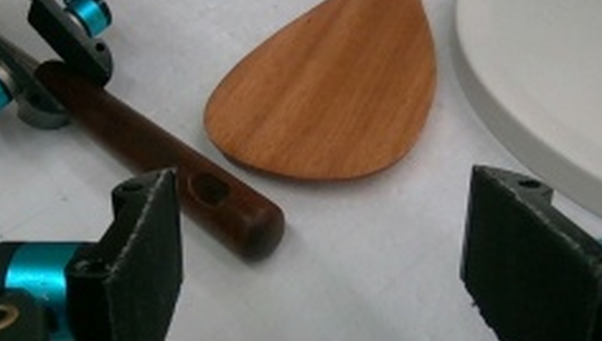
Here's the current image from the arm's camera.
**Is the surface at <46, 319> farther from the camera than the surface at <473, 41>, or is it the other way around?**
surface at <473, 41>

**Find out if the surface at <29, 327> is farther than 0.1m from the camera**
no

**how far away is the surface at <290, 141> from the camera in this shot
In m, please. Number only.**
0.180

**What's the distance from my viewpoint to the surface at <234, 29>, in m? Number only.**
0.242

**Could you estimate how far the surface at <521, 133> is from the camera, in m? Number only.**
0.169

